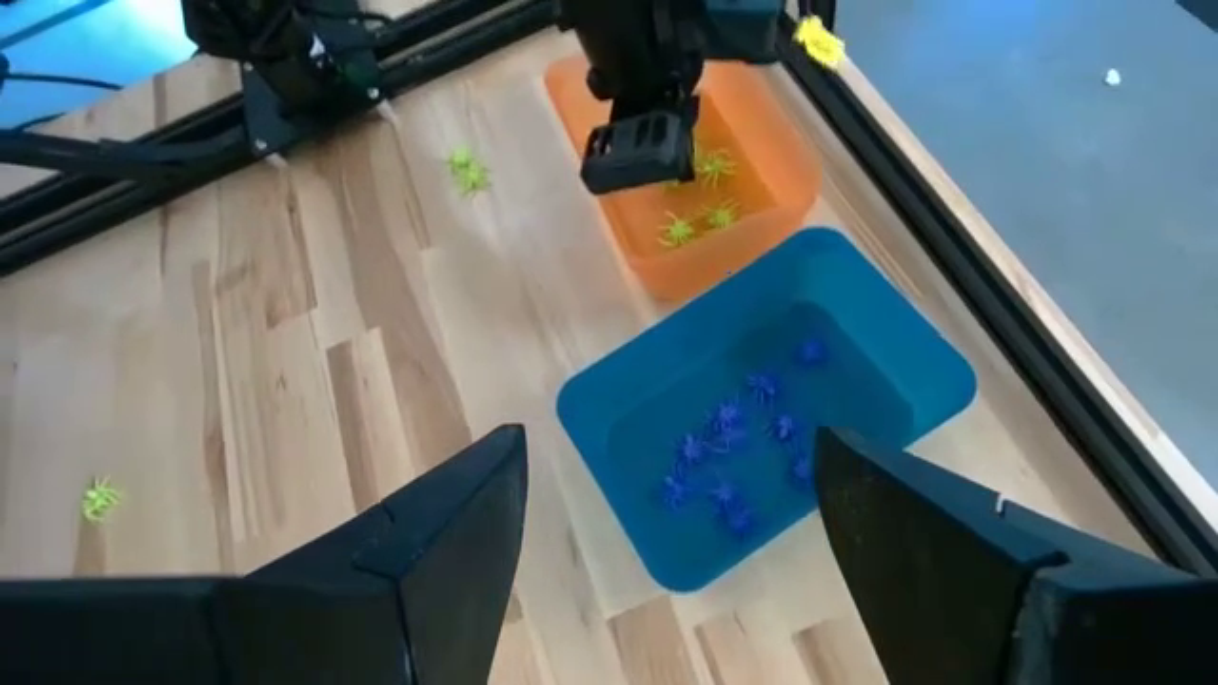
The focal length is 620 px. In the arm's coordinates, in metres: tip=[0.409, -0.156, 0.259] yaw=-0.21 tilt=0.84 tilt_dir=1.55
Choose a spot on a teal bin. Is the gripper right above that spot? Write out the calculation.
Teal bin: pixel (836, 381)
Spot straight below the gripper: (736, 584)
Error right in the image ≈ 0.068 m
Error up in the image ≈ 0.113 m
Image right, in the arm's axes = (cos(yaw), sin(yaw)) = (cos(-0.21), sin(-0.21)) = (0.978, -0.208)
Image up, in the arm's axes = (-sin(yaw), cos(yaw)) = (0.208, 0.978)
Move = error right · image right + error up · image up = 0.068 · (0.978, -0.208) + 0.113 · (0.208, 0.978) = (0.090, 0.096) m
Target = tip + move = (0.409, -0.156) + (0.090, 0.096) = (0.499, -0.060) m
Distance to move = √(0.090² + 0.096²) = 0.132 m
Lined up (within 0.02 m)? 0.132 ≥ 0.02, so no
